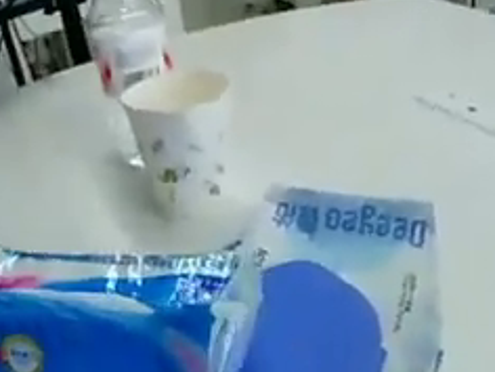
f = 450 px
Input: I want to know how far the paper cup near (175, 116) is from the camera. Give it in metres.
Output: 0.243 metres
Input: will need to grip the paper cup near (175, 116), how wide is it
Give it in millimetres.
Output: 53 millimetres
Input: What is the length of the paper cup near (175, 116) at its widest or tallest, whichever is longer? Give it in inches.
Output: 3.9 inches
